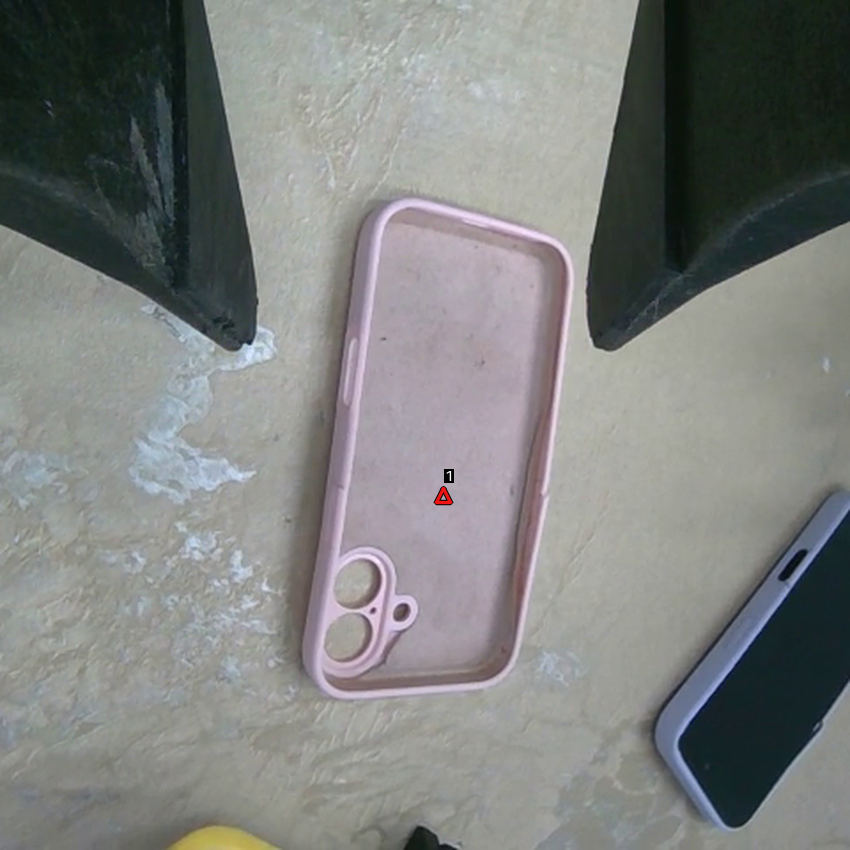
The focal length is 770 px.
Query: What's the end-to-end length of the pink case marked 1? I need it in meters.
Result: approximately 0.154 m
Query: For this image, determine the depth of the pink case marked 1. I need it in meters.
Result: approximately 0.251 m
